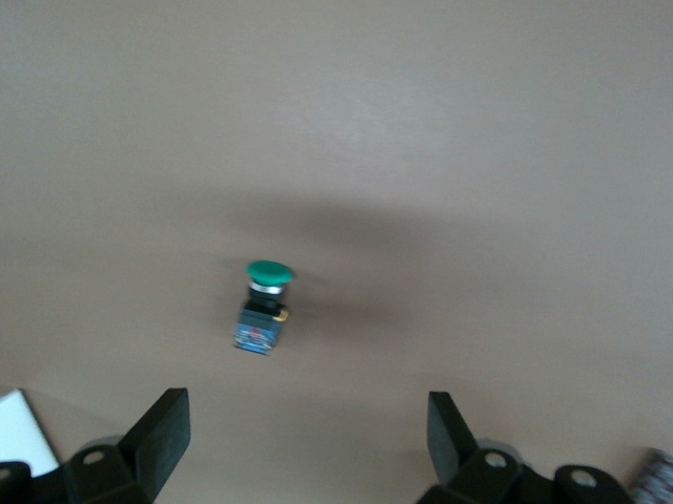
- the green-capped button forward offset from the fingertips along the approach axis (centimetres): 19.1
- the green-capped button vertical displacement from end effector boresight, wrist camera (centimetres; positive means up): 2.1
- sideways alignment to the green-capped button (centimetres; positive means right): -4.7
